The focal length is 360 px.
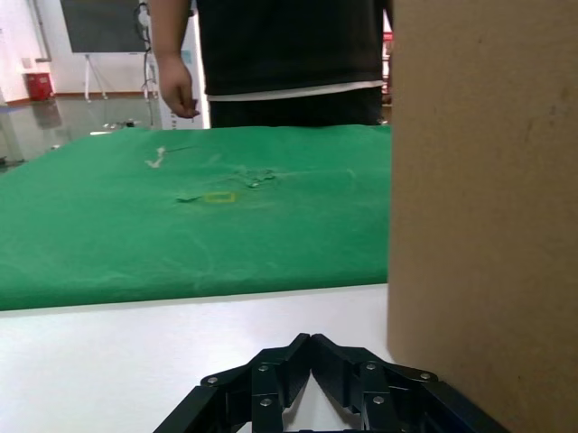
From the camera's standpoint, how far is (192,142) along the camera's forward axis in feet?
1.77

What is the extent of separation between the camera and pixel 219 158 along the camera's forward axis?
462 millimetres

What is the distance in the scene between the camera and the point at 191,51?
219.7 cm

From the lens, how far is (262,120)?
665 mm

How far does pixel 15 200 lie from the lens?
0.34 meters

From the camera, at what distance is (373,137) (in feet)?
1.84

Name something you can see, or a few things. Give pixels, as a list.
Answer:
- green cloth (136, 234)
